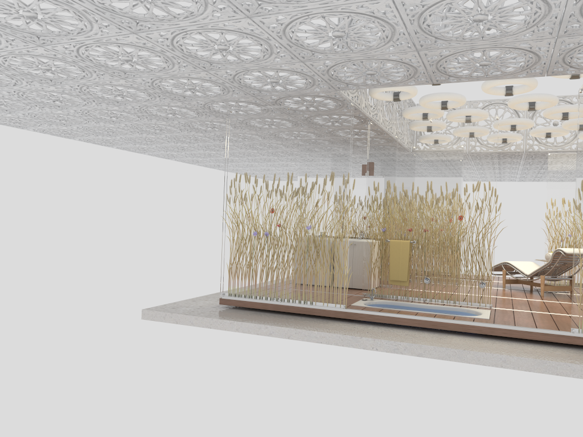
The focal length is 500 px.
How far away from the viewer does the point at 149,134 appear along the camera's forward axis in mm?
10619

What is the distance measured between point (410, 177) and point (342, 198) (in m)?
1.45

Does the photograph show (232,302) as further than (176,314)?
Yes

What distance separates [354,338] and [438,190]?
2.69 meters

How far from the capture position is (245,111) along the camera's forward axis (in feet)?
22.7

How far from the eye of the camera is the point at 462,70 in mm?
5505

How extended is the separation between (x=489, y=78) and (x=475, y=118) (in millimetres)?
1238

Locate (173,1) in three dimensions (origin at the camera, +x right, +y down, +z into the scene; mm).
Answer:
(-953, -1747, 4071)

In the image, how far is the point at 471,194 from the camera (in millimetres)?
6953

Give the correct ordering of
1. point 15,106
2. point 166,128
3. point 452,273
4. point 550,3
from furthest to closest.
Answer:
1. point 166,128
2. point 15,106
3. point 452,273
4. point 550,3

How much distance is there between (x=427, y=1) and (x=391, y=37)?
761mm

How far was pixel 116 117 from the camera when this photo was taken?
29.2ft

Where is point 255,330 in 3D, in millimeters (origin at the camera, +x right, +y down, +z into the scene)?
(-426, 1340, 6046)

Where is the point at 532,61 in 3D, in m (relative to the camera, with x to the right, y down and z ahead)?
(2.45, -1.60, 5.12)

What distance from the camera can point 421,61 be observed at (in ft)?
17.3

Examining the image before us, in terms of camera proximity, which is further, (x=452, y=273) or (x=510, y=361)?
(x=452, y=273)

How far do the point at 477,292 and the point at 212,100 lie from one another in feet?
15.1

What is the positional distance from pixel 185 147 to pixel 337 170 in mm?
6900

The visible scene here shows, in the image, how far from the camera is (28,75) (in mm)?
6351

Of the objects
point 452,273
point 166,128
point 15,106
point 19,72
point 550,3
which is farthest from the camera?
point 166,128

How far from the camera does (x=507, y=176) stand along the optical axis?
16299mm

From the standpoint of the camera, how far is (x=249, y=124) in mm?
6894

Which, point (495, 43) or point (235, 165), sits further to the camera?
point (235, 165)
